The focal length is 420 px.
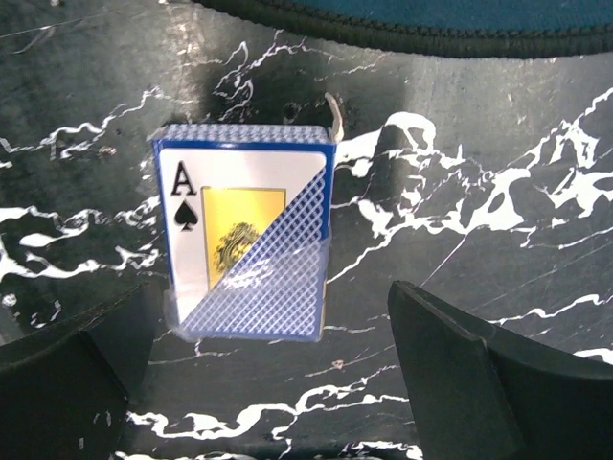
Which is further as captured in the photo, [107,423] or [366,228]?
[366,228]

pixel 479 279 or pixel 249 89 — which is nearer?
pixel 249 89

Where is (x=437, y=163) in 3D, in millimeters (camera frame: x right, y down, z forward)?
(52, -27, 171)

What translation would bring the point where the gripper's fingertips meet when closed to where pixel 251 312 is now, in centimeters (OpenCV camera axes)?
(-1.2, 1.5, 2.9)

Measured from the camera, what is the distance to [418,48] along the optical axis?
0.481ft

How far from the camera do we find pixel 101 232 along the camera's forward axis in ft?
0.60

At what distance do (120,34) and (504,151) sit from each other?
0.15 metres

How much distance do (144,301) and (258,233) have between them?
50 millimetres

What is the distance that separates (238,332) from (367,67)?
12.0 centimetres

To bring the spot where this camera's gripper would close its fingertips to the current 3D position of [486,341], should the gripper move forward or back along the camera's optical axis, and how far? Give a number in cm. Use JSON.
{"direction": "back", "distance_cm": 6.0}

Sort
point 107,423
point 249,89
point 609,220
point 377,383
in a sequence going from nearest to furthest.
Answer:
point 107,423 < point 249,89 < point 609,220 < point 377,383

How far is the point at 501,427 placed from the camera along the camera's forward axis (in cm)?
7.6

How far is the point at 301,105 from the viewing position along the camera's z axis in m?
0.16

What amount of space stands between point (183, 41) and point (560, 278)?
19.1 cm

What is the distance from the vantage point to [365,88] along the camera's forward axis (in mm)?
157

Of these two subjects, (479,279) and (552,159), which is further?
(479,279)

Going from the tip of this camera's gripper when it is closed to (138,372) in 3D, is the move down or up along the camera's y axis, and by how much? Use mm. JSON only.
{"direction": "down", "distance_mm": 24}

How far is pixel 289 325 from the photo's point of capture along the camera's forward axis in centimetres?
18.2

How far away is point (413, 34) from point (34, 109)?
14.6 centimetres

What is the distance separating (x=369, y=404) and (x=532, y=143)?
0.16 m

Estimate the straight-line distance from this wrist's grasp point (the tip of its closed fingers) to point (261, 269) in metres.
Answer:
0.02

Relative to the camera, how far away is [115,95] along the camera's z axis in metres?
0.15

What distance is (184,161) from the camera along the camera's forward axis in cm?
14.7

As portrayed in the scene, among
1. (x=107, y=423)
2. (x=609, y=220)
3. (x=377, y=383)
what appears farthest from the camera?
(x=377, y=383)

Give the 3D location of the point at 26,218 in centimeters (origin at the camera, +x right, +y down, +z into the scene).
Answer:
(-12.7, -0.5, 17.9)

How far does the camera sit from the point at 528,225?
0.18 metres

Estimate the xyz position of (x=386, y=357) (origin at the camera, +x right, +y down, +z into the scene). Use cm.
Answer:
(4.1, 6.7, 21.9)
